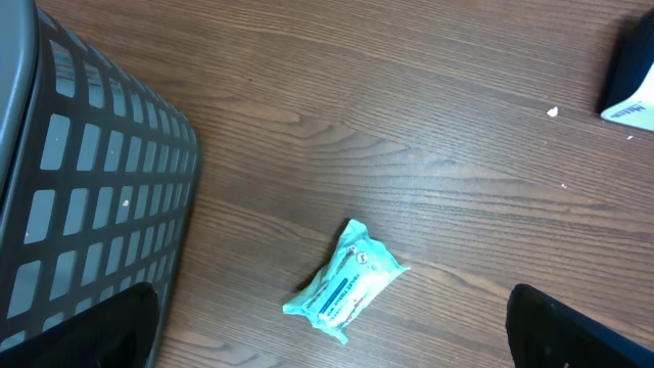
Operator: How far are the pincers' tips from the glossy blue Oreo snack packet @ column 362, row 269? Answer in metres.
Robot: 0.266 m, roughly.
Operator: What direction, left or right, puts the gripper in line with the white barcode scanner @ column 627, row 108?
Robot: Right.
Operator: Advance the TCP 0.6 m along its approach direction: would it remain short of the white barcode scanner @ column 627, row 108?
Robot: nope
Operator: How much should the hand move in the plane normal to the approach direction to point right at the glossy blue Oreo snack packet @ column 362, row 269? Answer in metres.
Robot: Move 0.036 m to the right and 0.163 m down.
